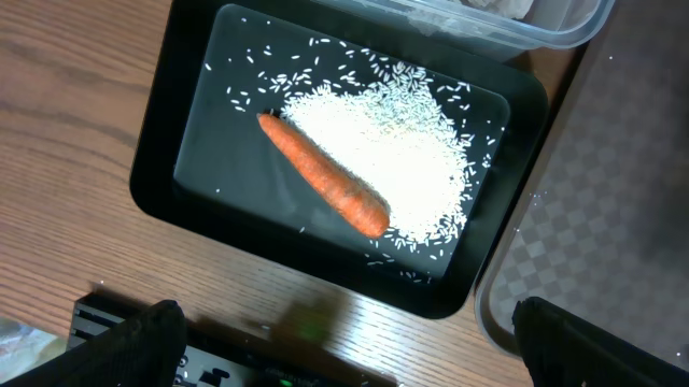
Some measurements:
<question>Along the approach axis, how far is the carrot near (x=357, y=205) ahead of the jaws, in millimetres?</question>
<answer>About 165 mm.</answer>
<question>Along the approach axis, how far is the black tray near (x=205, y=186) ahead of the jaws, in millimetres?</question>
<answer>About 204 mm.</answer>
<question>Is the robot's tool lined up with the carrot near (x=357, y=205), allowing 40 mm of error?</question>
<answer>No.</answer>
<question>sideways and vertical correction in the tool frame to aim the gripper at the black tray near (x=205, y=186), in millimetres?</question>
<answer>Left by 123 mm, down by 55 mm.</answer>
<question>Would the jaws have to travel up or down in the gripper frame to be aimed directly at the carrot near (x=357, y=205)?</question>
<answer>Down.</answer>
